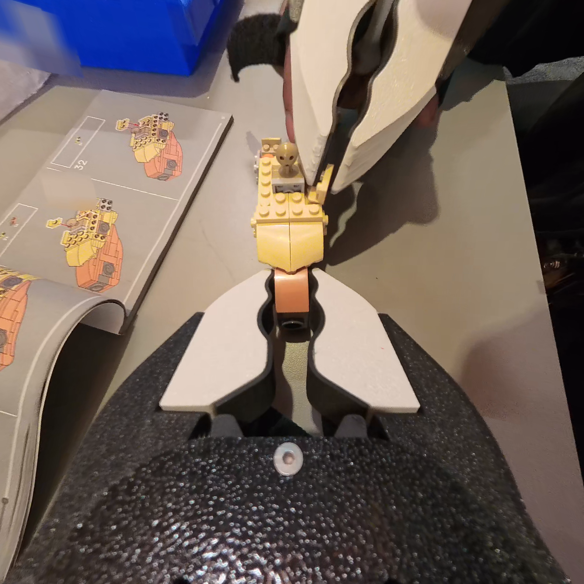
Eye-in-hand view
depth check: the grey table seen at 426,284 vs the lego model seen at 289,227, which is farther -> the grey table
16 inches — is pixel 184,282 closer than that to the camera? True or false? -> true
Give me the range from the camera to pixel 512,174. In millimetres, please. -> ~188 millimetres
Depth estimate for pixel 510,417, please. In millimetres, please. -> ~135 millimetres
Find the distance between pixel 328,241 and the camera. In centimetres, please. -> ~17 centimetres
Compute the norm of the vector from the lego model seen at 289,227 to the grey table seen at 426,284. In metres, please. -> ~0.10 metres
